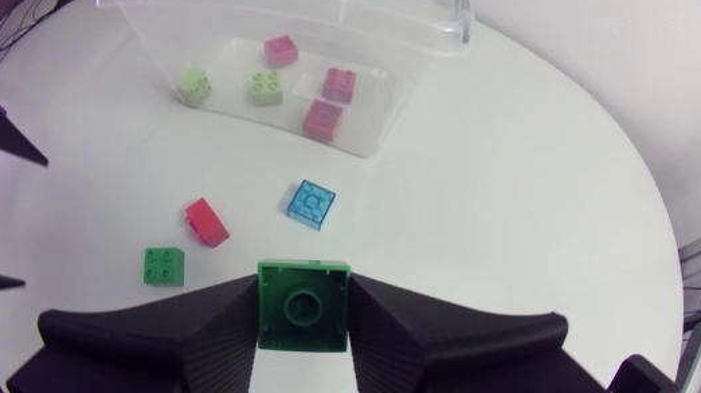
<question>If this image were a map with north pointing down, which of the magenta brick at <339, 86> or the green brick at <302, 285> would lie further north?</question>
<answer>The green brick</answer>
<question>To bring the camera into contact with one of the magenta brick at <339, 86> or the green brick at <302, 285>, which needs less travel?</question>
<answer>The green brick</answer>
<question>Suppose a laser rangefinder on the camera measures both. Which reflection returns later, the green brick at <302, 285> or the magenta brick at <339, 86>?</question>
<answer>The magenta brick</answer>
